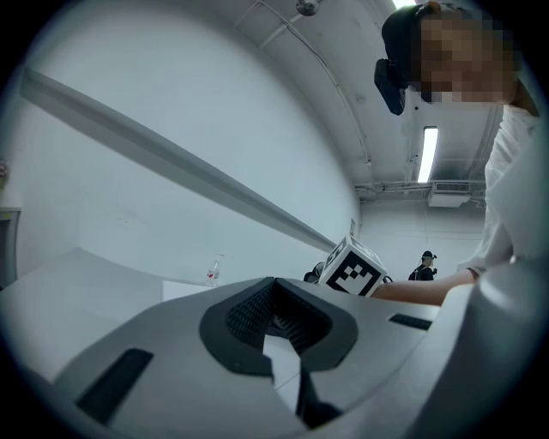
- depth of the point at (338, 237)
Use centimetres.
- approx. 210.6 cm
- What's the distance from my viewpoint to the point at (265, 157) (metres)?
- approx. 0.961 m
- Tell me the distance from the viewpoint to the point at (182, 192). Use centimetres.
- approx. 70.3 cm
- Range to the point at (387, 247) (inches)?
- approx. 107.0 in
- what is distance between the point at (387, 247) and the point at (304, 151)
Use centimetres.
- approx. 332.2 cm
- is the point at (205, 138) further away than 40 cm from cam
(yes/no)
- yes
